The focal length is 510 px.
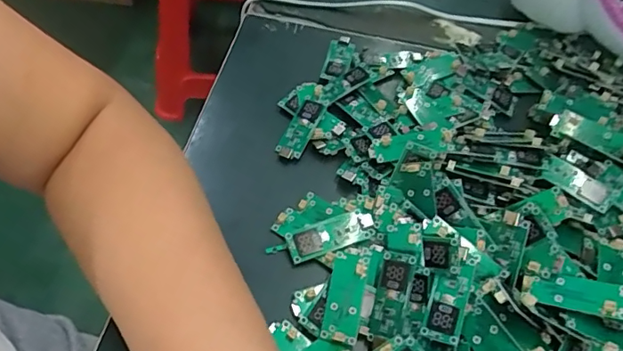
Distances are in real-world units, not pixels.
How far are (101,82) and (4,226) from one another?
0.816 metres

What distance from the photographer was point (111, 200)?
233 mm

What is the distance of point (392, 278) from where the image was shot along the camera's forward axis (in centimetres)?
27.3

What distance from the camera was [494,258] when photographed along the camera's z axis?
0.938 feet

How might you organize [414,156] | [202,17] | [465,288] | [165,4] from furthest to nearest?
[202,17] → [165,4] → [414,156] → [465,288]

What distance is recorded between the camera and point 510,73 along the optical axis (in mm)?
392

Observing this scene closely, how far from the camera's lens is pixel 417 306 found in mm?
271

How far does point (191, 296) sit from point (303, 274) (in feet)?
0.316

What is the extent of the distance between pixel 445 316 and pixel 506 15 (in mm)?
283

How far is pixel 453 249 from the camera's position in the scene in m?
0.275

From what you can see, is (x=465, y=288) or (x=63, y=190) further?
(x=465, y=288)

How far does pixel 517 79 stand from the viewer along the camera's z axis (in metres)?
0.400

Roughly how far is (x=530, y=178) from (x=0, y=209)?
3.082 feet

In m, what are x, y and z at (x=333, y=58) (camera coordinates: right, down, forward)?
(0.016, -0.090, 0.396)

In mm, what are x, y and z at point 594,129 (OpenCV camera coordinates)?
(182, -30, 348)

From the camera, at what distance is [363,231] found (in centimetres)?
30.2

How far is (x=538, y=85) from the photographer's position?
0.395m

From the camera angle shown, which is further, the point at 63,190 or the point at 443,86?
the point at 443,86

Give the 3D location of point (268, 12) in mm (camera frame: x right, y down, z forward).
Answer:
(-38, -139, 436)

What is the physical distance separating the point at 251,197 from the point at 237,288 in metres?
0.113

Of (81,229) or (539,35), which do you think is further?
(539,35)

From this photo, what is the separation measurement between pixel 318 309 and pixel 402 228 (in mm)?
64

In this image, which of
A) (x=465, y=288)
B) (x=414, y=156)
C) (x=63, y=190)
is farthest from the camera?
(x=414, y=156)
